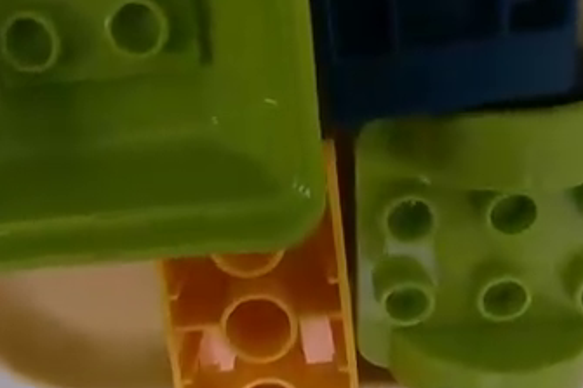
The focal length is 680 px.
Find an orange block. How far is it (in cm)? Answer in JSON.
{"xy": [261, 347], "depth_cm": 11.7}
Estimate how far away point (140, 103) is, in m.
0.104
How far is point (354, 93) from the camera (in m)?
0.088
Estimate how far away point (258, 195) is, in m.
0.088
